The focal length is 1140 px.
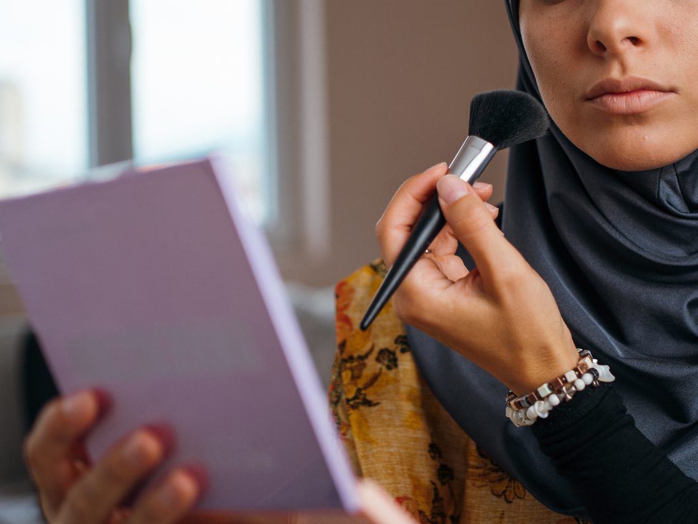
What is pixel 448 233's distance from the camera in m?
0.82

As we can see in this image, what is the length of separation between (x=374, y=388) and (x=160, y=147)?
299 cm

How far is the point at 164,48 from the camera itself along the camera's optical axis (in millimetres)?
3936

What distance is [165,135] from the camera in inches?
155

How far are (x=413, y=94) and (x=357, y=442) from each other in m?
3.39

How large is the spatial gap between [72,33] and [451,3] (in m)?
1.47

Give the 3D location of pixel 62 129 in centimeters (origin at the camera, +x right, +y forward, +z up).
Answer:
(-92, 375, 43)

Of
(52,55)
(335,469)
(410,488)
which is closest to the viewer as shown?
(335,469)

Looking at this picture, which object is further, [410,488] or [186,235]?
[410,488]

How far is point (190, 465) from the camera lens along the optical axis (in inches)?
23.0

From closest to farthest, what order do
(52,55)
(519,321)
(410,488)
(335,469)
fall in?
(335,469) < (519,321) < (410,488) < (52,55)

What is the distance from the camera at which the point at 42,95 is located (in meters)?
3.71

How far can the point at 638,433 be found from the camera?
72cm

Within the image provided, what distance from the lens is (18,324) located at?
3530mm

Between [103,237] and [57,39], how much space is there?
3.37 meters

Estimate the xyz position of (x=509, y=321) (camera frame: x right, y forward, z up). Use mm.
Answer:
(98, 692, -36)

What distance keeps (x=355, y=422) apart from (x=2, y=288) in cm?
279

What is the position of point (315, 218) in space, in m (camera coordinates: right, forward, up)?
(-0.12, 4.14, 0.16)

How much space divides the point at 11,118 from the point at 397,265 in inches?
125

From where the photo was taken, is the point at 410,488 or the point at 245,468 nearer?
the point at 245,468

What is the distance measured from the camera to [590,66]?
2.82ft

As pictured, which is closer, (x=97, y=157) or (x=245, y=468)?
(x=245, y=468)

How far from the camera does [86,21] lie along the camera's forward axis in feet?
12.4
